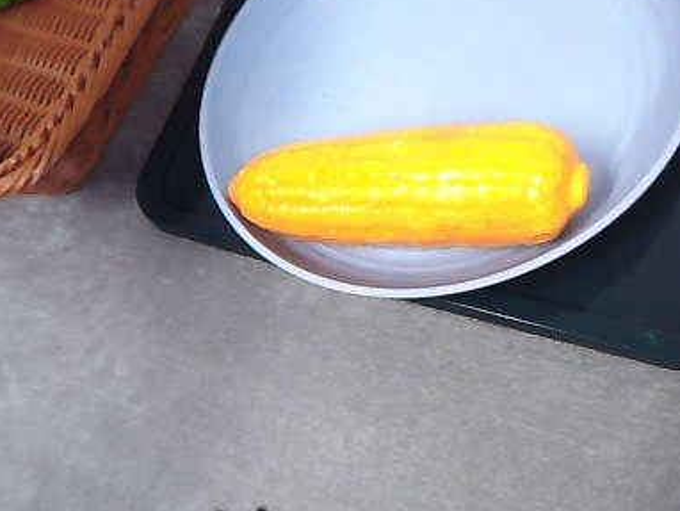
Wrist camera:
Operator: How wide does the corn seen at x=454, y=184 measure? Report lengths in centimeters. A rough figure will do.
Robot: 4 cm.
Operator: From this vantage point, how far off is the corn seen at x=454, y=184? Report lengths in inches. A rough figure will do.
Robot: 11 in.
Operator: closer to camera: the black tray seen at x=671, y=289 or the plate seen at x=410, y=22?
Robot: The black tray.
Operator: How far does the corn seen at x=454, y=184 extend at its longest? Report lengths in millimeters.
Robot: 137 mm.
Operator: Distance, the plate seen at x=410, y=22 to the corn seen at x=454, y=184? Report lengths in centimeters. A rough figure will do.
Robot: 12 cm.
